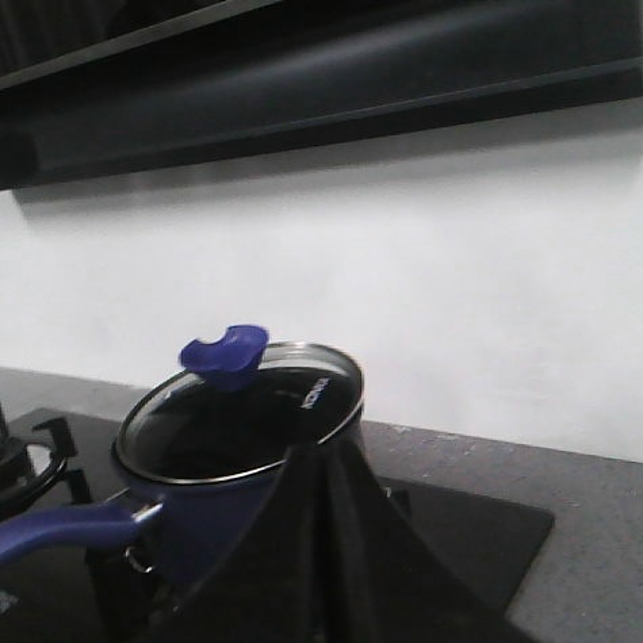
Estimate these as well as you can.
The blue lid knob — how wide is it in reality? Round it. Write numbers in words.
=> five centimetres
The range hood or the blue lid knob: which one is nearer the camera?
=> the blue lid knob
